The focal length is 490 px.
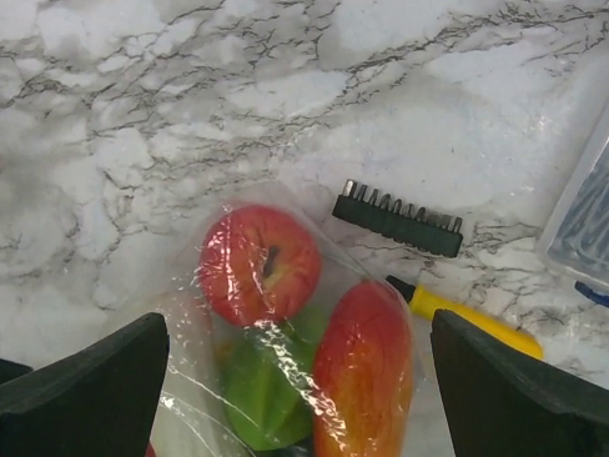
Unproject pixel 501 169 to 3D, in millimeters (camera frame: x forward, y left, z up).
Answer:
(279, -112, 34)

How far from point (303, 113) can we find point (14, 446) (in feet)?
0.847

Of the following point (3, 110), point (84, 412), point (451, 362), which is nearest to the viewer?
point (84, 412)

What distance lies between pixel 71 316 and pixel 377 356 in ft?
0.823

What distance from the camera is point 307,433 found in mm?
242

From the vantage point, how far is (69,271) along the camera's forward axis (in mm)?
363

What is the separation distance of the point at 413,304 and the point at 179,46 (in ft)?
0.720

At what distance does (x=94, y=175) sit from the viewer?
0.349 m

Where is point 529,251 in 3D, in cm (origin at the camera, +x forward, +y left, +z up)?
(27.9, -13.1, -1.3)

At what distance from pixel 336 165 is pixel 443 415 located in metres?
0.171

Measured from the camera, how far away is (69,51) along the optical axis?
34.4 centimetres

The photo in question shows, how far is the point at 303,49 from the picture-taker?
0.302 metres

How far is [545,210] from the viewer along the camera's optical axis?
27.5 cm

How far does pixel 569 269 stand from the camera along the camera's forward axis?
10.50 inches

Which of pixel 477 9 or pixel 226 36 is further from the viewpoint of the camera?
pixel 226 36

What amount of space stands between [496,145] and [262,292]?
15.6 centimetres

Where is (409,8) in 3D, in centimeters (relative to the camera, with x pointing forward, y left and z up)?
(28.4, -6.0, 12.5)

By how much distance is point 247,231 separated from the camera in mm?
251

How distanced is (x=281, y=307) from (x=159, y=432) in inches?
3.59

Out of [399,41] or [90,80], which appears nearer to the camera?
[399,41]

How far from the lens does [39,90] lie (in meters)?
0.354

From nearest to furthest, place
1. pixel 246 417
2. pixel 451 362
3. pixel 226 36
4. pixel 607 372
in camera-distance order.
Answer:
pixel 451 362 → pixel 246 417 → pixel 607 372 → pixel 226 36

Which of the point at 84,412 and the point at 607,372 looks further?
the point at 607,372
